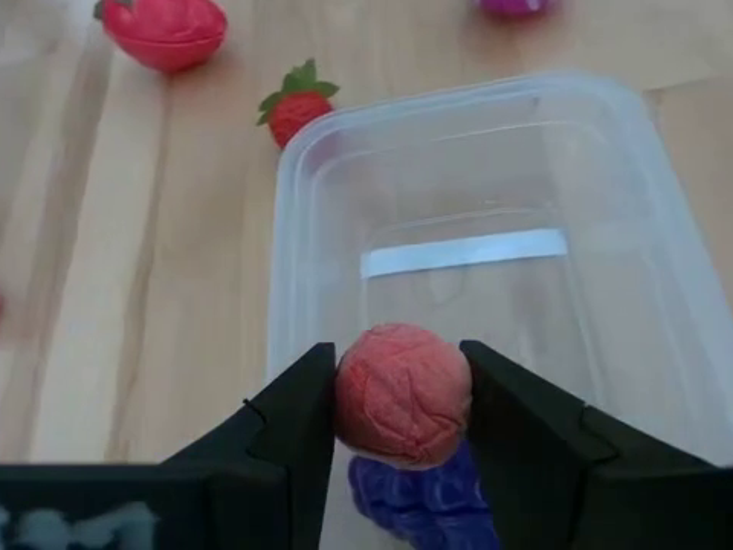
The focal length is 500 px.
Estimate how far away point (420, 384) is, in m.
0.09
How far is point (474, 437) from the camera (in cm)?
9.3
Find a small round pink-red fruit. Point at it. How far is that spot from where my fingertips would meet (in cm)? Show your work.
Where the fingertips would meet: pixel (396, 361), depth ≈ 10.9 cm
Small round pink-red fruit: pixel (402, 376), depth ≈ 8.8 cm
Forward = object depth - fingertip depth = 8.8 - 10.9 = -2.1 cm
Right of the fingertips ≈ -0.1 cm
Down from the fingertips ≈ -0.1 cm
Distance = √(forward² + right² + down²) = √((-2.1)² + (-0.1)² + (-0.1)²) = 2.1 cm
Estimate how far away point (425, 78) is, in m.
0.25
